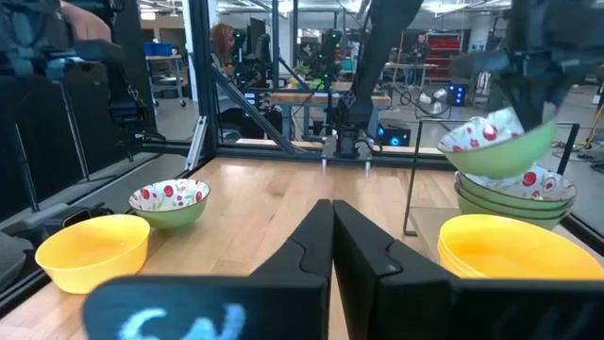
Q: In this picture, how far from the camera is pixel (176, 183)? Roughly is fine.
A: 61 cm
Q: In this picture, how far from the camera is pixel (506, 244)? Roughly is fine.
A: 33 cm
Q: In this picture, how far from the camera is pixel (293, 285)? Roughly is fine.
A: 4 cm
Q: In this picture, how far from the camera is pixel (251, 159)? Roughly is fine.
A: 92 cm
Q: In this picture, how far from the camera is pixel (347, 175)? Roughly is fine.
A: 79 cm
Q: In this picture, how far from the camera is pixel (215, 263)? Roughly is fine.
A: 45 cm
